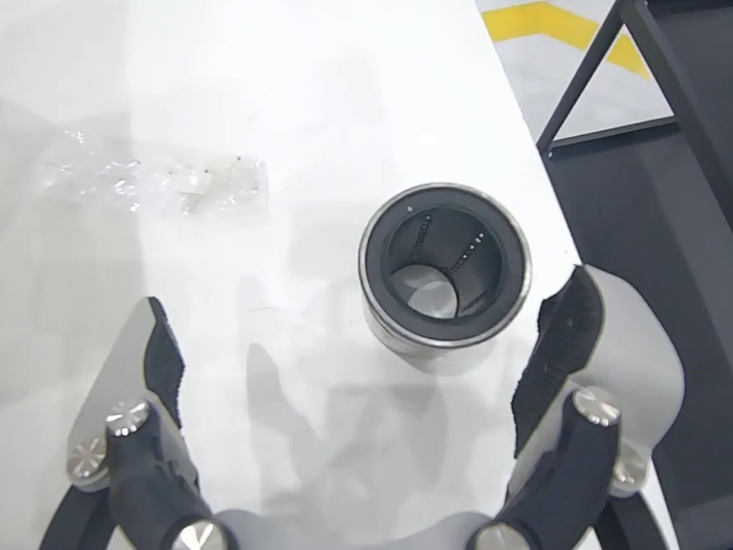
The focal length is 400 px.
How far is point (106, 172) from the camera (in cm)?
20.8
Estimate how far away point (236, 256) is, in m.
0.195
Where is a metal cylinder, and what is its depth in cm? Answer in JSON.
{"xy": [443, 258], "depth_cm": 17.1}
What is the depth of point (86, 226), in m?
0.202
